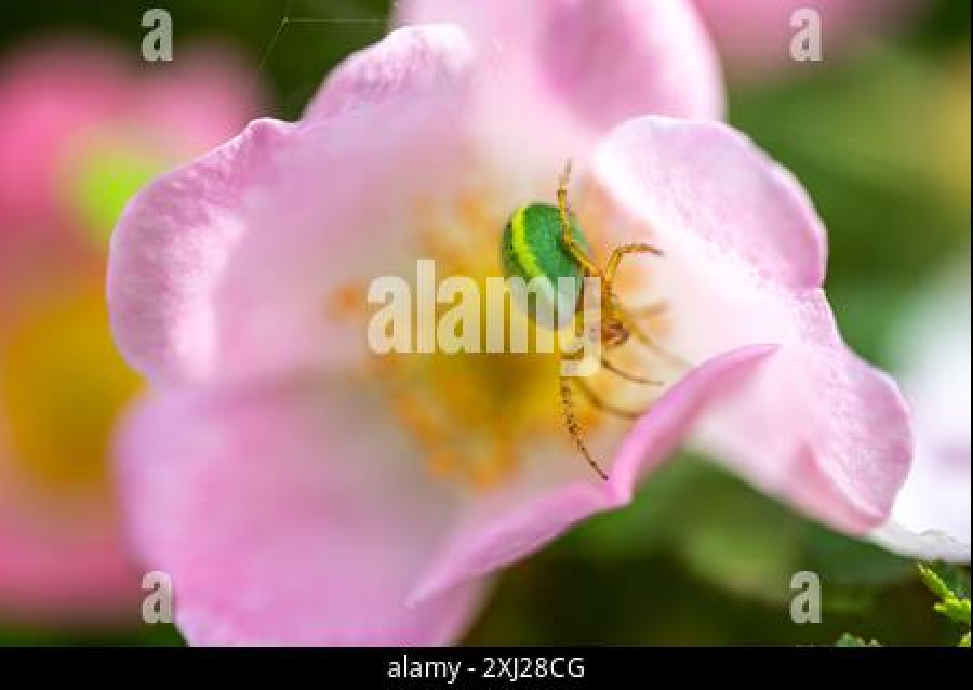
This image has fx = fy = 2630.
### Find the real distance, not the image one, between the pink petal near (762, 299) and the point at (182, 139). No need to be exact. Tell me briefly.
Somewhere around 5 cm.

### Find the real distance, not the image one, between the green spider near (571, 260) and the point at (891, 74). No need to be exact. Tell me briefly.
Somewhere around 4 cm.

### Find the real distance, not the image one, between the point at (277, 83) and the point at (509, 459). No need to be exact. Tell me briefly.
Somewhere around 3 cm.

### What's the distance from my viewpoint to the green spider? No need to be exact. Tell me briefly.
Approximately 14 cm.

